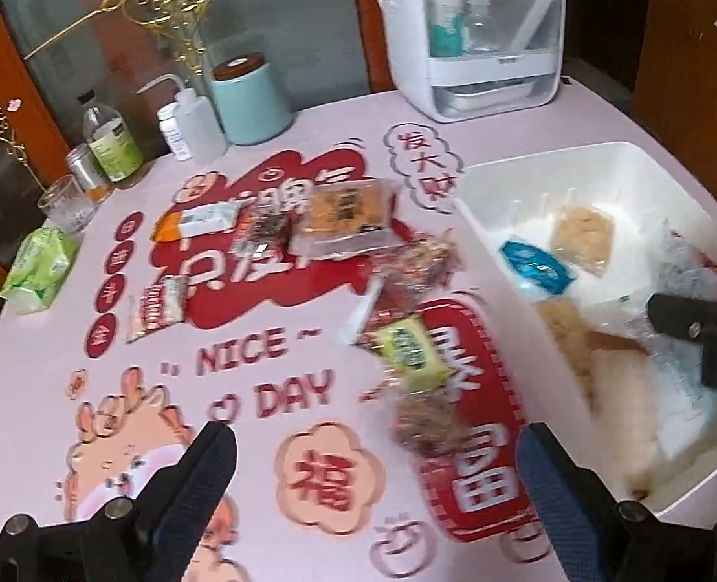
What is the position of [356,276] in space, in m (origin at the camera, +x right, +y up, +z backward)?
(-0.002, 0.015, -0.397)

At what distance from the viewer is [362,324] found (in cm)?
35.0

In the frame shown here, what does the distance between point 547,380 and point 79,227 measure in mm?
723

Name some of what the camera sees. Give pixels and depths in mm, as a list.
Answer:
- table [50, 374]: 388 mm
- white bin [620, 158]: 358 mm
- loose snacks [406, 345]: 319 mm
- brown snack [426, 423]: 269 mm

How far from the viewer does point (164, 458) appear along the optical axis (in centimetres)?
30.5

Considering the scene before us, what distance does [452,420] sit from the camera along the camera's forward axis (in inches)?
10.55

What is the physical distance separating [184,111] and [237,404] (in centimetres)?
45.9

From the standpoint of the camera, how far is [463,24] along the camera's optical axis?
1.496ft

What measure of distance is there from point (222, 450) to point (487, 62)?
22.02 inches

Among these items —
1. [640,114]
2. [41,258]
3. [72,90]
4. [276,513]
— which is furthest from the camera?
[640,114]

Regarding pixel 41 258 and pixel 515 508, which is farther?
pixel 41 258

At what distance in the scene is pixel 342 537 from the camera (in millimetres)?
250

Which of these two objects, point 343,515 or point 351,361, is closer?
point 343,515

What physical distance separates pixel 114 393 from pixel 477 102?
61.0 centimetres

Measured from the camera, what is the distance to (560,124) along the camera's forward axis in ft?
1.749

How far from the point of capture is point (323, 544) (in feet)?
0.814

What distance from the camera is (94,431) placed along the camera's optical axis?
0.331 metres

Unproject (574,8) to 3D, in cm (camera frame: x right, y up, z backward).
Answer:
(163.9, 225.3, -217.1)
